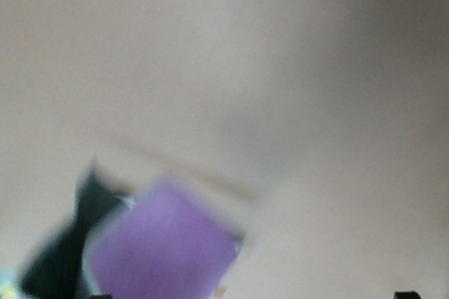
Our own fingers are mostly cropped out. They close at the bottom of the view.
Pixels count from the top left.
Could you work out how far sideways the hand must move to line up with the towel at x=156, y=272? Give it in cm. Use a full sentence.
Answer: Lining my fingers up with the towel at x=156, y=272 takes a sideways move of 6.4cm left.
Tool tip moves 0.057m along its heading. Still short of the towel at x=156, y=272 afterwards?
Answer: yep
